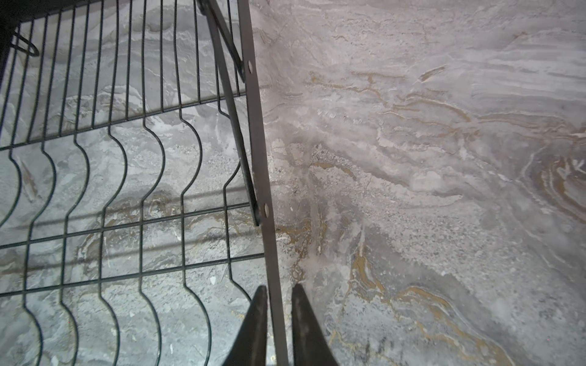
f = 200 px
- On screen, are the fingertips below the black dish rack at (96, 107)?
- yes
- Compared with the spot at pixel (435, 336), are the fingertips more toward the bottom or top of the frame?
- top
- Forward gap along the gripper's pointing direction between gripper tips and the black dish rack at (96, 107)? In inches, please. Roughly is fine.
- about 7in
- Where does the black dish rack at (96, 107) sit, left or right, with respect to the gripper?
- left
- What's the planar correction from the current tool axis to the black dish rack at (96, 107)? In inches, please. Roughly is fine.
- left: 8in, up: 2in
